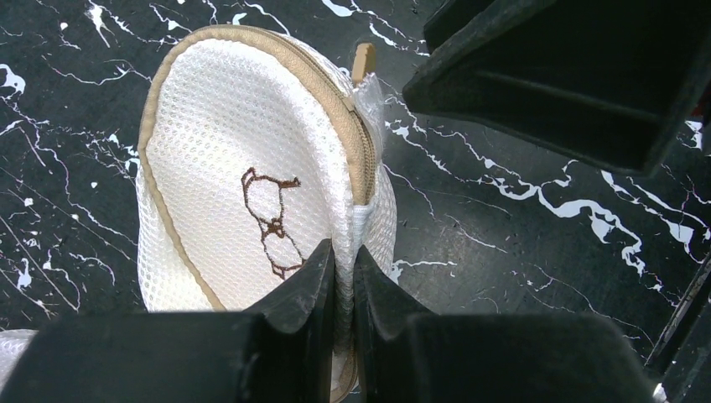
From the lens, point <583, 240> is about 10.6 inches away.
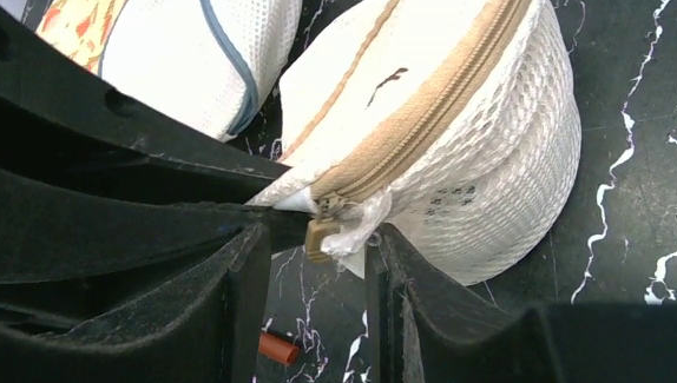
From the lens, point <274, 18> is about 12.3 inches away.
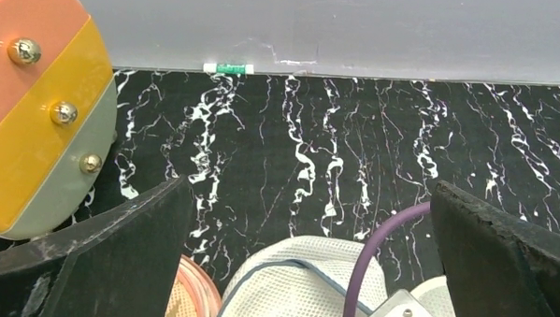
From the lens, point <104, 194> is about 19.9 inches away.
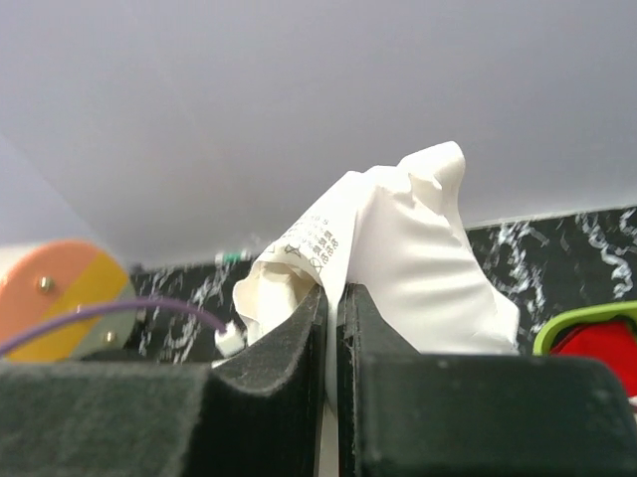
From the lens, point <545, 29> is about 21.6 inches away.
